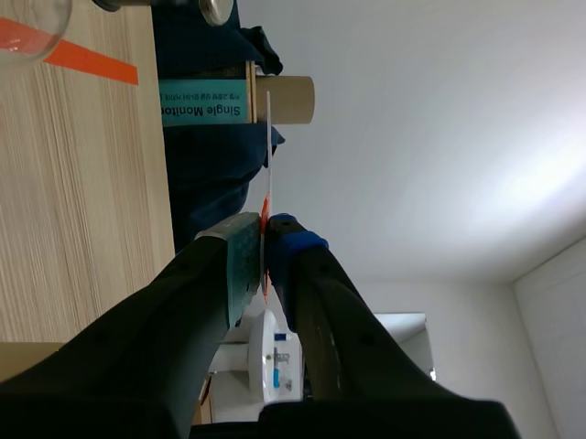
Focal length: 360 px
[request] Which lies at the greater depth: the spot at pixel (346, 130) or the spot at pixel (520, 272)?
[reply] The spot at pixel (520, 272).
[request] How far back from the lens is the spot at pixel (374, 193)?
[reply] About 161 centimetres.
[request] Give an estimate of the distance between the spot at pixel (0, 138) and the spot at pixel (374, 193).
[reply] About 149 centimetres.
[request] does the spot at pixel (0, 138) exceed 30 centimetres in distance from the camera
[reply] No.
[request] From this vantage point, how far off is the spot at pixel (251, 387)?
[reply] About 208 centimetres.
